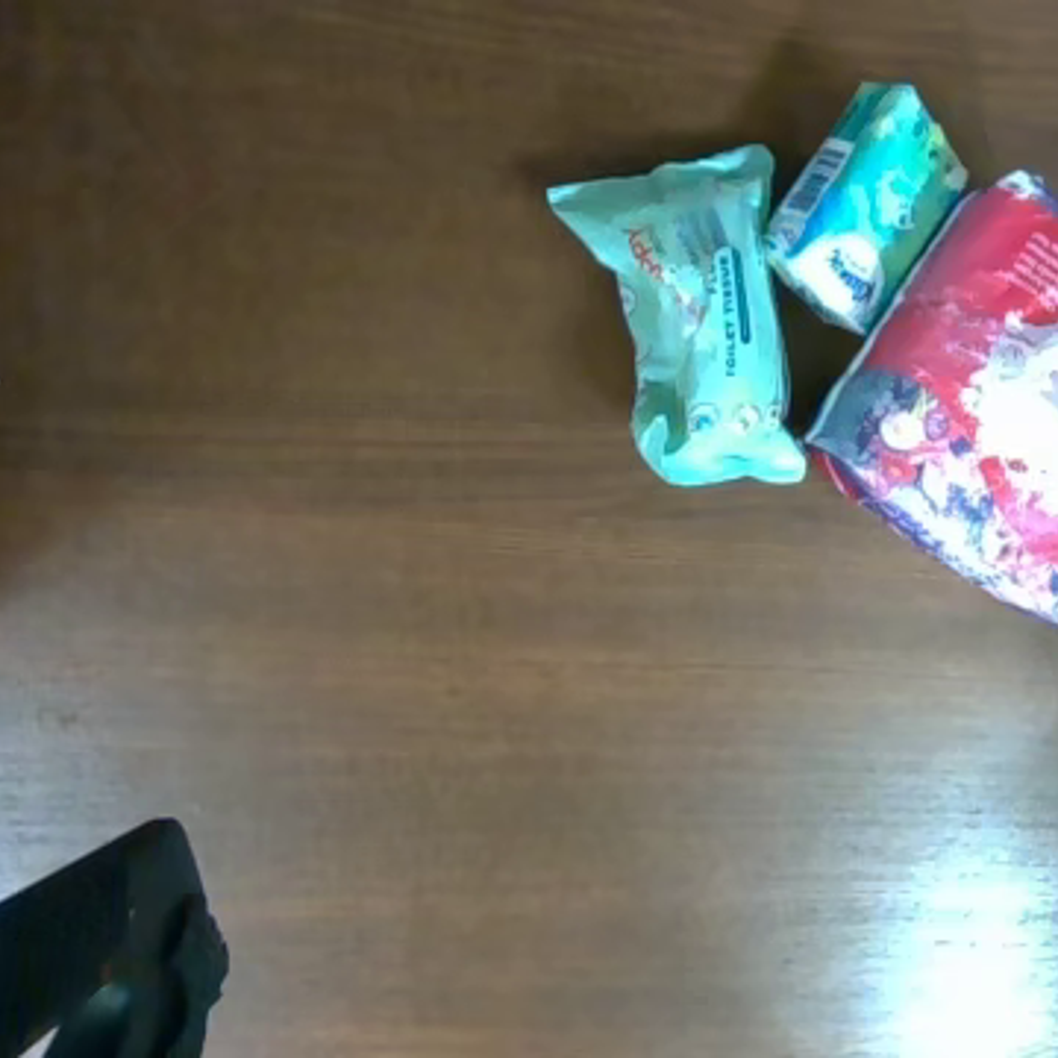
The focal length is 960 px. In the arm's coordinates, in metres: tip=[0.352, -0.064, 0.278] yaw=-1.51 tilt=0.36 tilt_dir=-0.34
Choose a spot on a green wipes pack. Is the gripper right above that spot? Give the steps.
Green wipes pack: pixel (665, 224)
Going straight down, the gripper lands at: (567, 524)
Offset right in the image ≈ 0.033 m
Offset up in the image ≈ 0.110 m
Image right, in the arm's axes = (cos(yaw), sin(yaw)) = (cos(-1.51), sin(-1.51)) = (0.061, -0.998)
Image up, in the arm's axes = (-sin(yaw), cos(yaw)) = (0.998, 0.061)
Move = offset right · image right + offset up · image up = 0.033 · (0.061, -0.998) + 0.110 · (0.998, 0.061) = (0.112, -0.026) m
New position = tip + move = (0.352, -0.064) + (0.112, -0.026) = (0.464, -0.090) m
Length of the move = √(0.112² + (-0.026)²) = 0.115 m
Lined up (within 0.02 m)? 0.115 ≥ 0.02, so no
